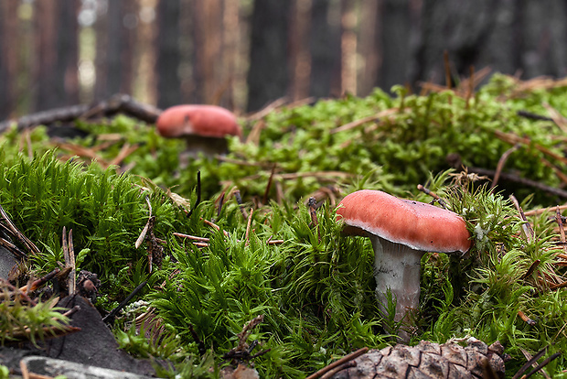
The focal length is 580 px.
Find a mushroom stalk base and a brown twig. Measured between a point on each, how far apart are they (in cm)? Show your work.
Mushroom stalk base: at (397, 279), depth ~ 19.7 cm
Brown twig: at (69, 259), depth ~ 18.7 cm
Gap across the image ~ 10.8 cm
Depth gap = 19.7 - 18.7 = 1.0 cm
Total distance = sqrt(gap across the image**2 + depth gap**2) = sqrt(10.8**2 + 1.0**2) = 10.8 cm
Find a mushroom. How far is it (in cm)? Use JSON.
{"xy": [401, 243], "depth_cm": 17.9}
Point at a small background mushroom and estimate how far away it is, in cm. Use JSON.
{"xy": [199, 127], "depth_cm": 34.3}
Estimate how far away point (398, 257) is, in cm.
19.6
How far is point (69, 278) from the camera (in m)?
0.18
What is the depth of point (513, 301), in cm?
18.8
